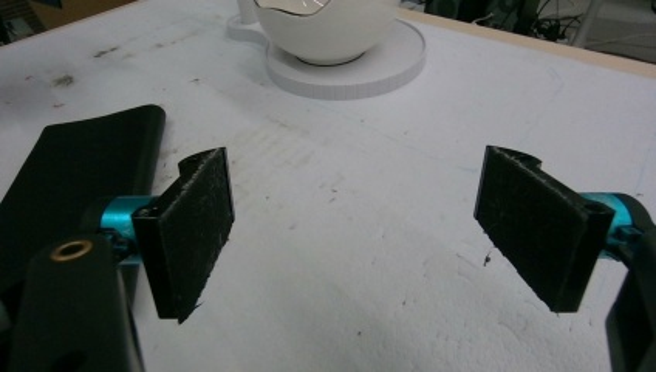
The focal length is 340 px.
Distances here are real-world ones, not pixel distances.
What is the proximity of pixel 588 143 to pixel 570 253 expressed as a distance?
21.8 centimetres

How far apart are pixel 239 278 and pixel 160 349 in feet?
0.16

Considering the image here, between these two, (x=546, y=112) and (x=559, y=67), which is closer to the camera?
(x=546, y=112)

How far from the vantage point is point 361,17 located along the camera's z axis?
0.27m

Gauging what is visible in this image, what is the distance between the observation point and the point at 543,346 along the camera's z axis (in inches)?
5.89

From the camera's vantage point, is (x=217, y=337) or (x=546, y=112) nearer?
(x=217, y=337)

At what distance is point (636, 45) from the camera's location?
1559 millimetres

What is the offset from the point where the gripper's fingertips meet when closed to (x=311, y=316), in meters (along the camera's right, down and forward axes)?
(-0.017, 0.059, 0.056)

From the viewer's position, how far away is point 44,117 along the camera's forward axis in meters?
0.32

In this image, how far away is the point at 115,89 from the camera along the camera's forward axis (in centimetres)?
34.9

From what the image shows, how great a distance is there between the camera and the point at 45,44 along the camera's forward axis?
447 mm

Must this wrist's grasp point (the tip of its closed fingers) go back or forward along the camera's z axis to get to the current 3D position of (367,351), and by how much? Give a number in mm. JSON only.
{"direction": "forward", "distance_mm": 43}

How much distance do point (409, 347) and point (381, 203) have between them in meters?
0.09

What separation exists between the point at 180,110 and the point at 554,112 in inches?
12.55

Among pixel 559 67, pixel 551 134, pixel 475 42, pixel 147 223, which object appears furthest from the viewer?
pixel 475 42

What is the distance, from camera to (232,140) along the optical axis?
0.895ft

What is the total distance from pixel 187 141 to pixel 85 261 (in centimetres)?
23.1

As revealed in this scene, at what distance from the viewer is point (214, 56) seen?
15.07 inches

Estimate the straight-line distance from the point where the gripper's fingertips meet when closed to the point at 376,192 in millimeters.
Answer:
111

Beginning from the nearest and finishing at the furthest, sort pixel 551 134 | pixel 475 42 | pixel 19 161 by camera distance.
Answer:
1. pixel 551 134
2. pixel 19 161
3. pixel 475 42

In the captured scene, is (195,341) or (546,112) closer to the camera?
(195,341)

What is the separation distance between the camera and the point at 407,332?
159 millimetres

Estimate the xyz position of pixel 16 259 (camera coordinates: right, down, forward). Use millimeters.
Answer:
(-173, 41, 186)

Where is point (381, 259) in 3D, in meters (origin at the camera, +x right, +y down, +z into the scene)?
(0.030, 0.041, 0.187)

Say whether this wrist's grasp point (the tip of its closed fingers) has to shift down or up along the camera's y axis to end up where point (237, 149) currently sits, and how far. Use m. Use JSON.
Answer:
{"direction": "up", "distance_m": 0.035}

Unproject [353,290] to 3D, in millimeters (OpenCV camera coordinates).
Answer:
(14, 55, 176)

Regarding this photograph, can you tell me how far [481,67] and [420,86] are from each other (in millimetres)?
68
